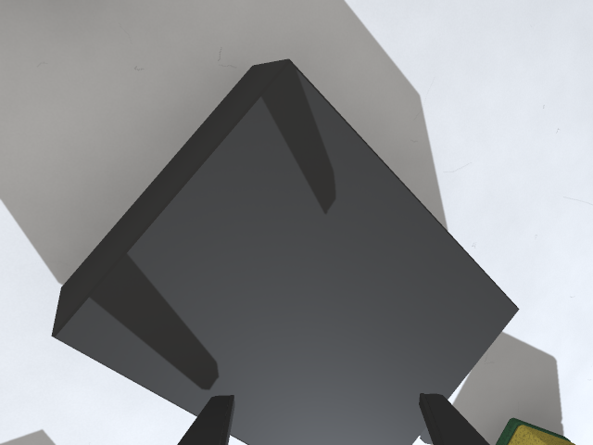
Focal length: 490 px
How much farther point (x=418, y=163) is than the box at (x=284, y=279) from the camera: 5.9 cm.
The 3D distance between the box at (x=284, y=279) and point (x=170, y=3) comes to 10.6 cm.
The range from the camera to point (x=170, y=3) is 17.3 cm.
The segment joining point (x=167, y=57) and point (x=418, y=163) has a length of 12.0 cm.
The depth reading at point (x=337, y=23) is 19.7 cm.
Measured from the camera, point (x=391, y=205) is 17.7 cm away.
